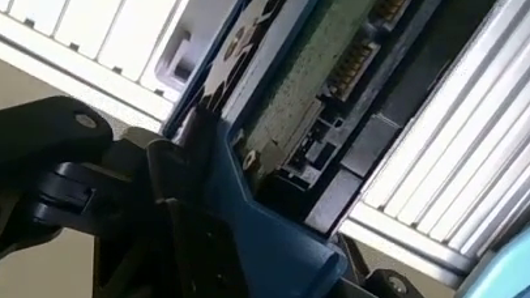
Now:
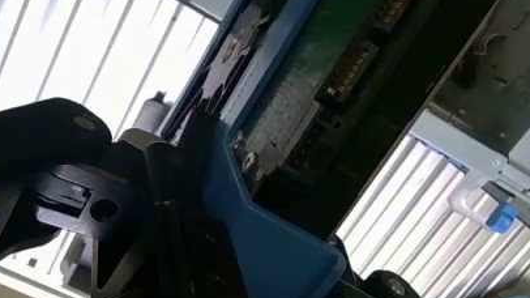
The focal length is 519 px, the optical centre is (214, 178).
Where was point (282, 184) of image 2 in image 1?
moved
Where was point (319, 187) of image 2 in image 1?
moved
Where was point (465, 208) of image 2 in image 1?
out of view
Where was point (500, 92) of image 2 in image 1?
out of view
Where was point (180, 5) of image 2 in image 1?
out of view
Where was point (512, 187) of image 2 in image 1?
out of view
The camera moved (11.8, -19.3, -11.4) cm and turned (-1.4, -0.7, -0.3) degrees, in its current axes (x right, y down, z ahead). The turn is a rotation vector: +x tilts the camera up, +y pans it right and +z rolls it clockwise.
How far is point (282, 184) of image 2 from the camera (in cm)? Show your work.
Match in image 1: it moved, so can't triangulate
Depth ~ 11.7 cm
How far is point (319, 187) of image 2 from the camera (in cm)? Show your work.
Match in image 1: it moved, so can't triangulate
Depth ~ 11.6 cm
